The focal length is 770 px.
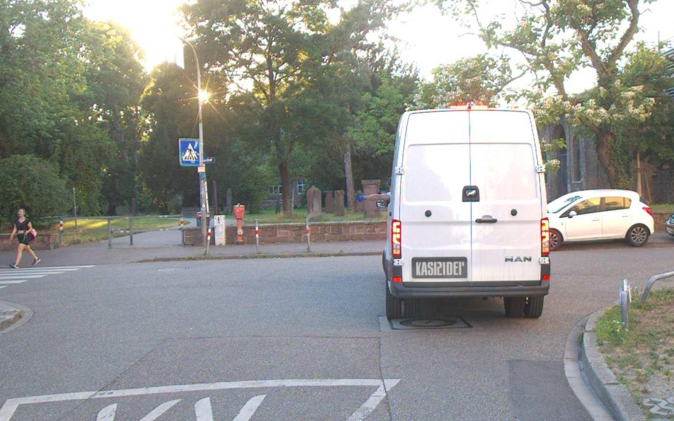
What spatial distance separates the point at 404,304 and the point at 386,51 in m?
59.0

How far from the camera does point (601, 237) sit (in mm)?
21262

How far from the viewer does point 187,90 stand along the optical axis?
41036mm

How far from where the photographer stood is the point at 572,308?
10770 millimetres

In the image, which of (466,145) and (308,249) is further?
(308,249)

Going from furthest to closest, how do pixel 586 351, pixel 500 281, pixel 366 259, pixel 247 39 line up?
pixel 247 39 > pixel 366 259 > pixel 500 281 > pixel 586 351

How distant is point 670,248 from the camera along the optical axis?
63.9ft

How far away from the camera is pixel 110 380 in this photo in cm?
710

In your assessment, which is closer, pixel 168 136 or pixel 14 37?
pixel 14 37

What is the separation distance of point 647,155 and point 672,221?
599 inches

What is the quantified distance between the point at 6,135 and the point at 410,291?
25149 mm

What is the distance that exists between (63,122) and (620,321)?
1322 inches

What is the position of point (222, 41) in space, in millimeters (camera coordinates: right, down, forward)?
(-5982, -8457, 40909)

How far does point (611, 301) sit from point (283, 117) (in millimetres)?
30210

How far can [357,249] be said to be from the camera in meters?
22.8

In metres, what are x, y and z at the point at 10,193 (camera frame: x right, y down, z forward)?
(-11.18, -0.54, 27.28)

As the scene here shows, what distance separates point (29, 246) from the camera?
75.2 ft

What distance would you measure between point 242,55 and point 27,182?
17060 millimetres

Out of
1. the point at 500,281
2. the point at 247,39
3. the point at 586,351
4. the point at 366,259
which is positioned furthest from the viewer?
the point at 247,39

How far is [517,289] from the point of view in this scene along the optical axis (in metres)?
8.83

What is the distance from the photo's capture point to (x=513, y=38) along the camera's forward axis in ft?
76.9

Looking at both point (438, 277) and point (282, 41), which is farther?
point (282, 41)

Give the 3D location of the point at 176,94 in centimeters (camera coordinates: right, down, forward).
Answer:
(-834, -574, 4073)
